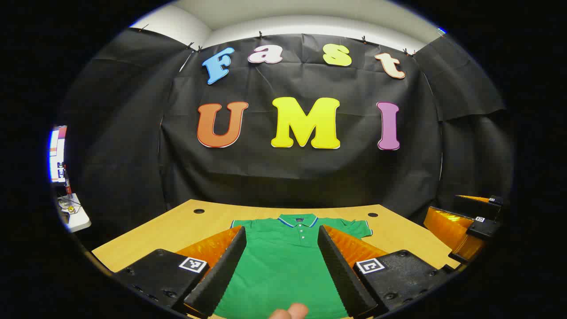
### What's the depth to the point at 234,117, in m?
0.726

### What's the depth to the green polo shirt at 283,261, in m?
0.287

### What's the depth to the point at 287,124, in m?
0.690

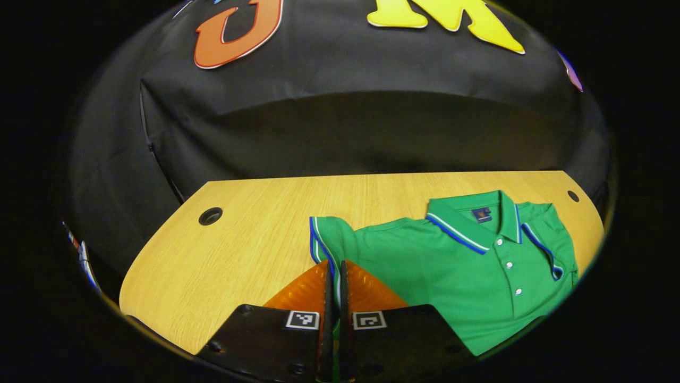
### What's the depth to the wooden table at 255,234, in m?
0.219

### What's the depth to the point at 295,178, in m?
0.358

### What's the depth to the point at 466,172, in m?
0.293

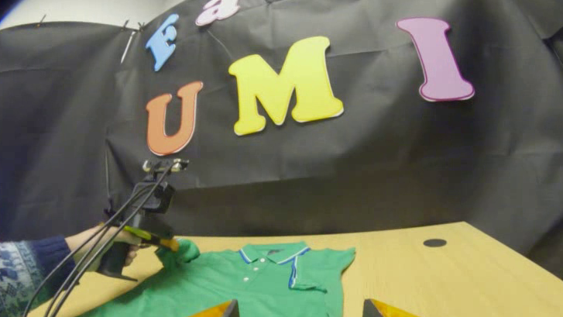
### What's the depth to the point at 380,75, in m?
0.619

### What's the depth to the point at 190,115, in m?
0.878

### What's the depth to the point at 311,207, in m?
0.687

